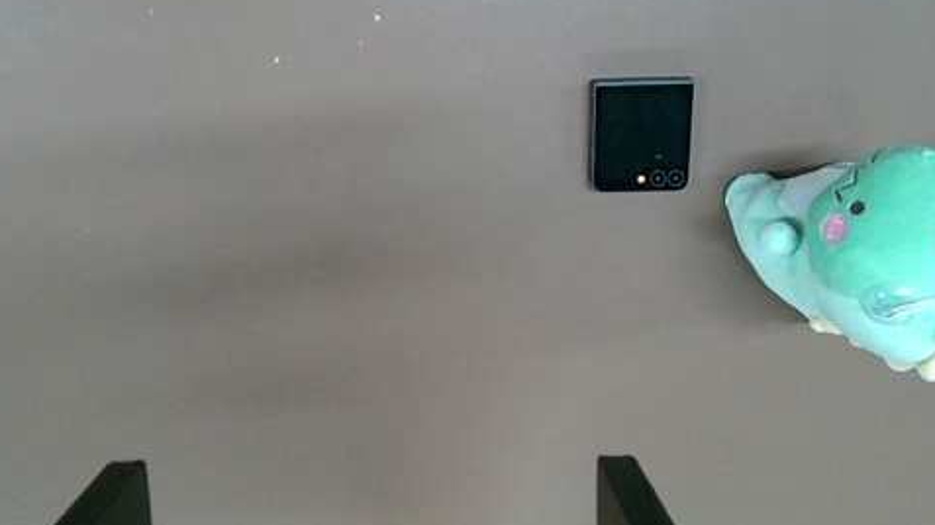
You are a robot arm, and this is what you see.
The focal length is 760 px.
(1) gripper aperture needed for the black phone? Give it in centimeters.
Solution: 7.3
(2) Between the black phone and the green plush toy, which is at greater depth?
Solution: black phone
